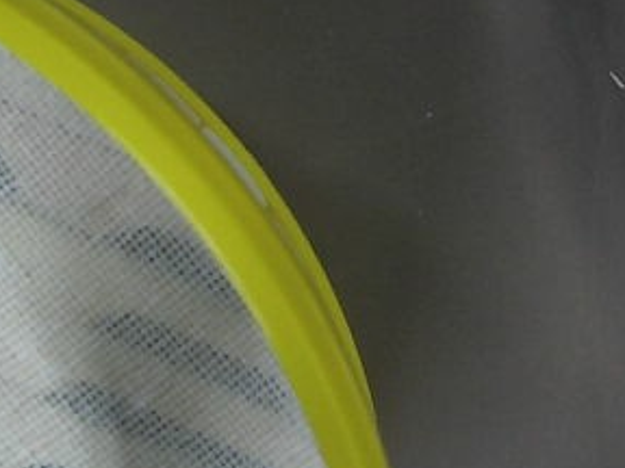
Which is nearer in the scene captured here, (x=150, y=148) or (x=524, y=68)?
(x=150, y=148)

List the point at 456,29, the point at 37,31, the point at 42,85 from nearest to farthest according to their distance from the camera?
the point at 37,31
the point at 42,85
the point at 456,29

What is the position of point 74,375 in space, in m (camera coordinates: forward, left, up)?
(0.162, 0.038, -0.023)

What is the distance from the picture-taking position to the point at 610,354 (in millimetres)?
252

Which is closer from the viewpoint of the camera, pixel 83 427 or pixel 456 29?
pixel 83 427

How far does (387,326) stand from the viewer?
250 millimetres

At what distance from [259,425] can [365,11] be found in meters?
0.12

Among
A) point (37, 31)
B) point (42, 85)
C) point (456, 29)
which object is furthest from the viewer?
point (456, 29)

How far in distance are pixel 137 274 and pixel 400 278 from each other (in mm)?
103

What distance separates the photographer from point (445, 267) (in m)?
0.25

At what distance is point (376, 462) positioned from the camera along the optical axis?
5.19 inches

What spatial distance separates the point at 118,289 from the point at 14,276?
0.02 m

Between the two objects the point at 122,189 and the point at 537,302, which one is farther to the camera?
the point at 537,302

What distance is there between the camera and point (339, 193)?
0.25 metres

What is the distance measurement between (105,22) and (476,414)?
0.434 feet

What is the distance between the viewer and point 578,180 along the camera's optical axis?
0.25 metres

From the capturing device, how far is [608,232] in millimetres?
249

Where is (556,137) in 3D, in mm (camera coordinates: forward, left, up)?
(246, -59, 23)

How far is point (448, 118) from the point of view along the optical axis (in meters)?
0.24

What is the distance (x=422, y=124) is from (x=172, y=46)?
0.06 m

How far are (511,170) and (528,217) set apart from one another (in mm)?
12

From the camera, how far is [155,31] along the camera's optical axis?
0.24 metres

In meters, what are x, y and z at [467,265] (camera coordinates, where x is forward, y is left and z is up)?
(0.249, -0.038, -0.008)
